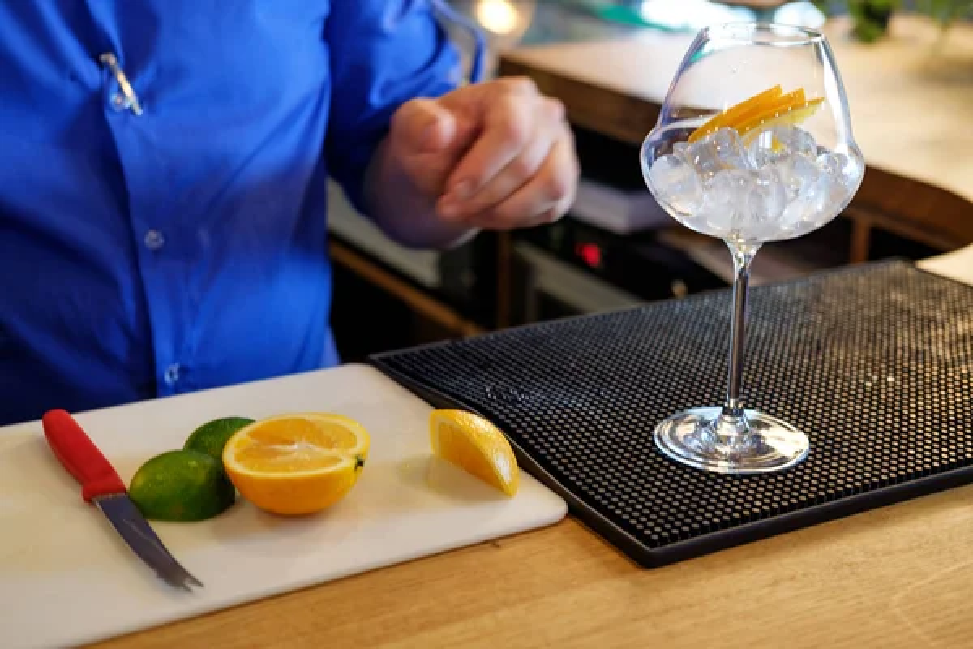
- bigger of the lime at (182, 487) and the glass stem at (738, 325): the glass stem
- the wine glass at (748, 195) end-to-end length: 23.2 centimetres
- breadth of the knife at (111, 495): 1.7 centimetres
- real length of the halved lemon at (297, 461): 7.0 centimetres
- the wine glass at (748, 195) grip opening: 10.3 centimetres
